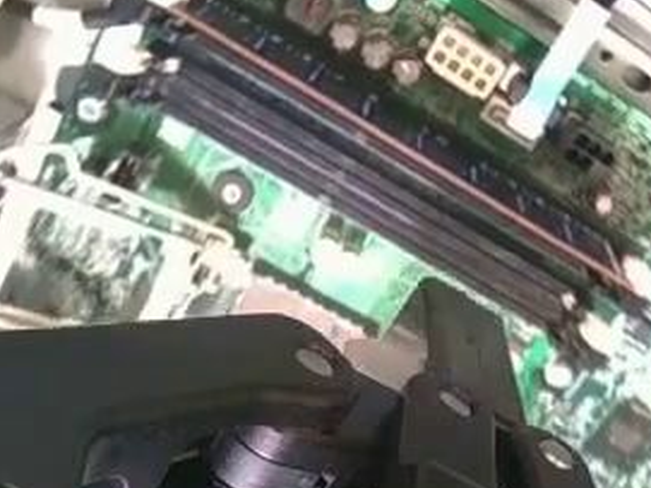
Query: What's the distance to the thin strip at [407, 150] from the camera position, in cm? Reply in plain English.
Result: In camera coordinates, the thin strip at [407, 150] has a depth of 24.4cm.
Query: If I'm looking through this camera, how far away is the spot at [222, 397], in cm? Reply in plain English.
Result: The spot at [222, 397] appears at a camera distance of 9.9cm.
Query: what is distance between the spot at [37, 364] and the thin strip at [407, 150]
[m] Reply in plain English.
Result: As the crow flies, the spot at [37, 364] to the thin strip at [407, 150] is 0.165m.
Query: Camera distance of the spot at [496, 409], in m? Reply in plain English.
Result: The spot at [496, 409] appears at a camera distance of 0.128m.
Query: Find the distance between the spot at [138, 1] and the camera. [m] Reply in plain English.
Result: In this image, the depth of the spot at [138, 1] is roughly 0.246m.
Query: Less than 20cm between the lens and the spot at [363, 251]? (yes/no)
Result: no
